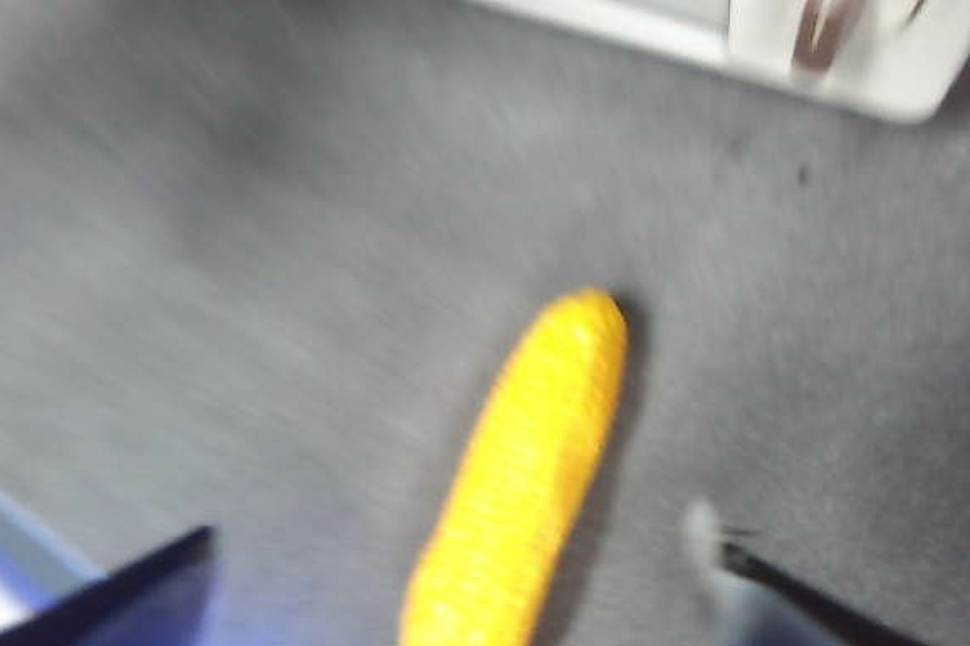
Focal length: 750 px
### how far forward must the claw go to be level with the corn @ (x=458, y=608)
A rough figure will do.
7 centimeters

